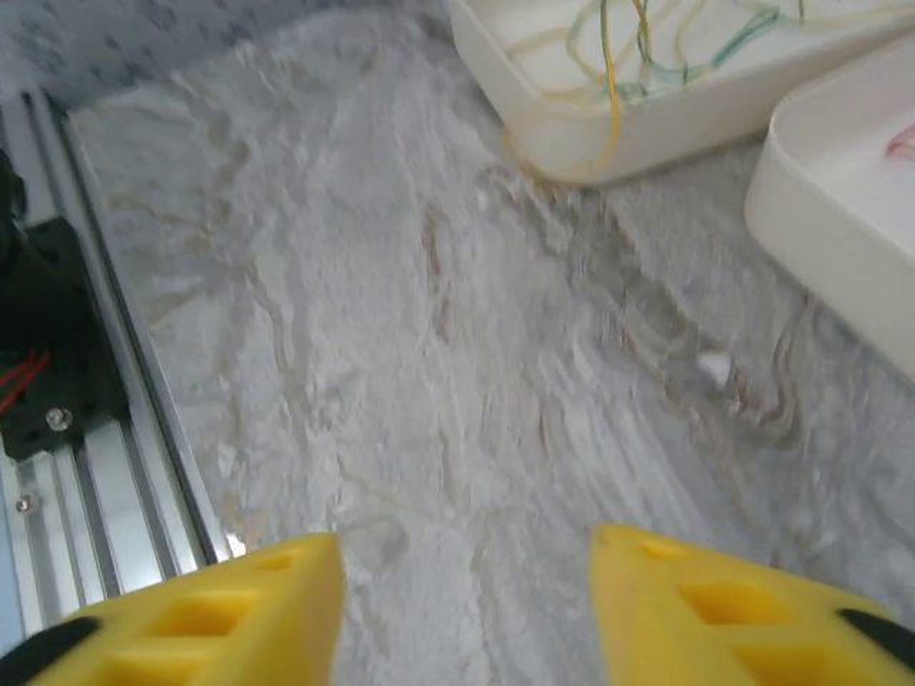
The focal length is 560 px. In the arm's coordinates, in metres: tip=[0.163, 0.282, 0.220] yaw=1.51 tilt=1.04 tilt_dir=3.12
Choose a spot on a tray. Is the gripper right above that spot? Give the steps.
Tray: pixel (725, 106)
Spot straight below the gripper: (499, 658)
Gap right in the image ≈ 0.170 m
Gap up in the image ≈ 0.311 m
Image right, in the arm's axes = (cos(yaw), sin(yaw)) = (cos(1.51), sin(1.51)) = (0.061, 0.998)
Image up, in the arm's axes = (-sin(yaw), cos(yaw)) = (-0.998, 0.061)
Move = gap right × image right + gap up × image up = 0.170 × (0.061, 0.998) + 0.311 × (-0.998, 0.061) = (-0.300, 0.189) m
New position = tip + move = (0.163, 0.282) + (-0.300, 0.189) = (-0.137, 0.471) m
Length of the move = √((-0.300)² + 0.189²) = 0.355 m
Lined up (within 0.02 m)? 0.355 ≥ 0.02, so no
